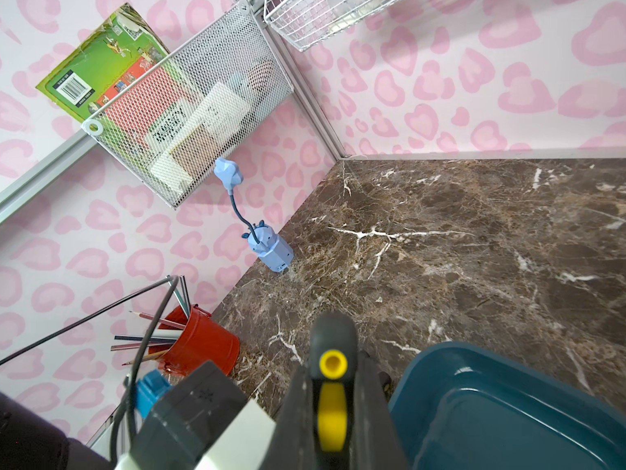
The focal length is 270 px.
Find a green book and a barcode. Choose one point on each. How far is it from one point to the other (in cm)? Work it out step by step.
Green book: pixel (101, 60), depth ≈ 44.5 cm
Barcode: pixel (74, 90), depth ≈ 43.7 cm
Difference in the image plane ≈ 6.0 cm
Depth difference = 44.5 − 43.7 = 0.8 cm
Straight-line distance = √(difference in the image plane² + depth difference²) = √(6.0² + 0.8²) = 6.1 cm
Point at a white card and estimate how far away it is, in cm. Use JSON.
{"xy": [171, 127], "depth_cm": 50.3}
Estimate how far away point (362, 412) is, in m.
0.07
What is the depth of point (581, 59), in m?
0.33
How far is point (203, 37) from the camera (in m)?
0.50
